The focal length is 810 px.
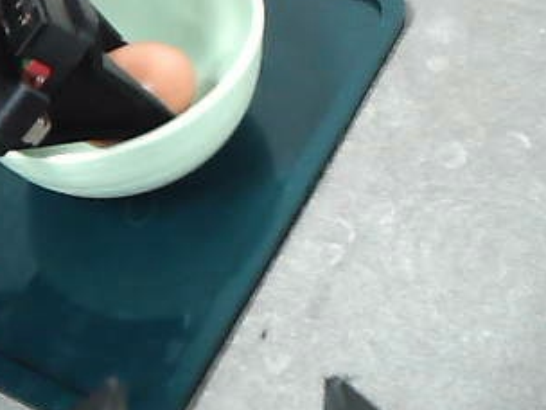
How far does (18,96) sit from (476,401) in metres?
0.192

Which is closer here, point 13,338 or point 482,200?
point 13,338

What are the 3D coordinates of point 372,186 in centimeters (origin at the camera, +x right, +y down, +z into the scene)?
(4.3, -0.8, 35.5)

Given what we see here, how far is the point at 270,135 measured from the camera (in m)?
0.371

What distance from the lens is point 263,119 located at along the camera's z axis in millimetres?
377

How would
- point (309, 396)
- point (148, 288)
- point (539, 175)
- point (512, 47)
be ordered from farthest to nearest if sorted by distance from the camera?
1. point (512, 47)
2. point (539, 175)
3. point (148, 288)
4. point (309, 396)

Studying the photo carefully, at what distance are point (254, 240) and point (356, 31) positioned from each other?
5.15 inches

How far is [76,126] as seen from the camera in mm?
307

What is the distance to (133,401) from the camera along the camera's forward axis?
0.977 ft

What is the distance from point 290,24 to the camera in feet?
1.356

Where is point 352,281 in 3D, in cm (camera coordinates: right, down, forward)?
(3.2, 3.1, 32.7)

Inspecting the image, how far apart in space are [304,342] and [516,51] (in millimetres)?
182

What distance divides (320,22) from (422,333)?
175 millimetres

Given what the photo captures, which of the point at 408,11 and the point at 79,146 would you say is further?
the point at 408,11

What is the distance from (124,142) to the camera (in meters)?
0.291

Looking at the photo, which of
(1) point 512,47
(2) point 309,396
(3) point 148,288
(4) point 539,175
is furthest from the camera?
(1) point 512,47

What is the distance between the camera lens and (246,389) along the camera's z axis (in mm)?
303

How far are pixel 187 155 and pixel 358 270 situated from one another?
83 millimetres

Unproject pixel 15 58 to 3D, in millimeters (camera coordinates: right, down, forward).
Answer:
(-87, -49, 270)

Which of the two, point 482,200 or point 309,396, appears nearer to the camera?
point 309,396

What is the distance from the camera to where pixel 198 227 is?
0.343 meters

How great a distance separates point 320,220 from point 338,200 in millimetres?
13

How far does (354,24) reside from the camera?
409 millimetres
